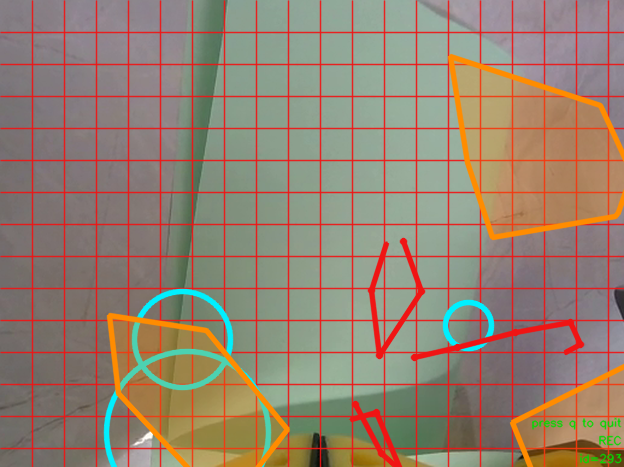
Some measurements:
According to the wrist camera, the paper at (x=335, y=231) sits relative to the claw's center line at 32 mm up.
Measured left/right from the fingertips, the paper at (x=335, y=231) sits 4 mm to the right.
